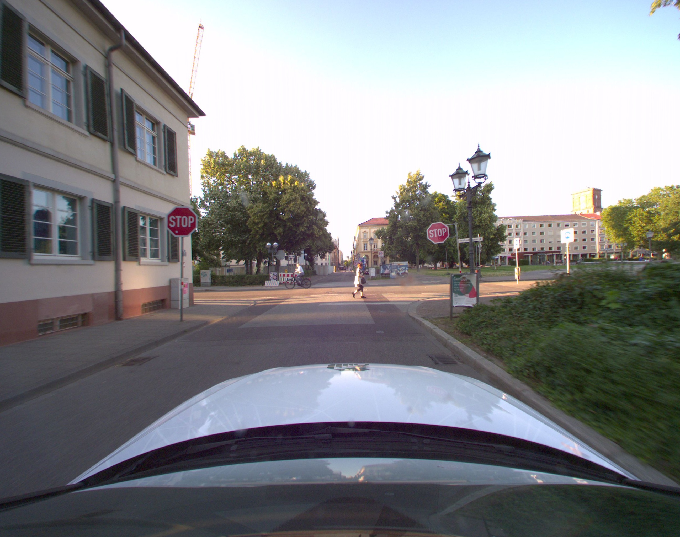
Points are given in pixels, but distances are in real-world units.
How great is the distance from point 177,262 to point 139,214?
88.3 inches

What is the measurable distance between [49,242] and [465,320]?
1012 centimetres

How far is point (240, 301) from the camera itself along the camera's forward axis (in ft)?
41.2

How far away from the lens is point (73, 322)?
20.8 ft

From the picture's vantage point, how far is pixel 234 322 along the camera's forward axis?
7.65 m

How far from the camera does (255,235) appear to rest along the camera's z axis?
82.1 ft

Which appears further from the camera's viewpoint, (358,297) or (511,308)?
(358,297)

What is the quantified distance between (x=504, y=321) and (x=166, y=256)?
1080 cm

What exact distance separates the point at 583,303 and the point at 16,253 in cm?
1068

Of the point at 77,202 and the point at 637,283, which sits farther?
the point at 77,202

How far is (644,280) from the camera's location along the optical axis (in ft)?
12.9

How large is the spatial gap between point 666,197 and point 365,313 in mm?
116063

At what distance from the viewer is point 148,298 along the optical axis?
8533mm

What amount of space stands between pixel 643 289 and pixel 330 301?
897cm

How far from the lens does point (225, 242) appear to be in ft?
92.5

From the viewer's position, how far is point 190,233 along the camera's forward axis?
7.55m

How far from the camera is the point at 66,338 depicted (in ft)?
18.1

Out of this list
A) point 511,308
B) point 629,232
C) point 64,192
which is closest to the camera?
point 511,308

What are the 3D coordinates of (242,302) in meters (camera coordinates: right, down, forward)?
(-4.83, 1.67, 11.98)

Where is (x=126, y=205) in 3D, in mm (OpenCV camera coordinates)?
(-6682, -1855, 7802)

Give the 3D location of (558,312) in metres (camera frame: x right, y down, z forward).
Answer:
(3.62, 0.76, 4.31)

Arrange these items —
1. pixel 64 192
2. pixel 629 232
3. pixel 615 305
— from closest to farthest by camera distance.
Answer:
pixel 615 305 < pixel 64 192 < pixel 629 232

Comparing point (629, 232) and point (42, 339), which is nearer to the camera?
point (42, 339)
